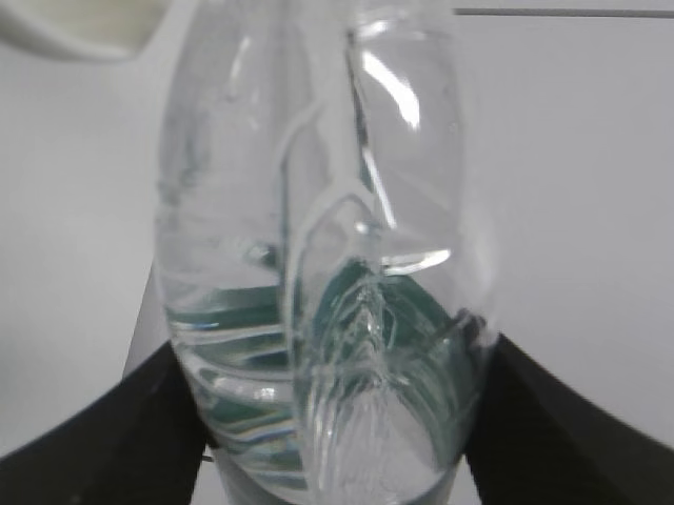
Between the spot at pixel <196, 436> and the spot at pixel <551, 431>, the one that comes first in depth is the spot at pixel <551, 431>.
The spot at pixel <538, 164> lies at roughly 386 mm from the camera.
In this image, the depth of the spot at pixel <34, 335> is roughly 333 mm.
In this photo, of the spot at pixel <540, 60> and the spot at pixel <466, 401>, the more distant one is the spot at pixel <540, 60>.
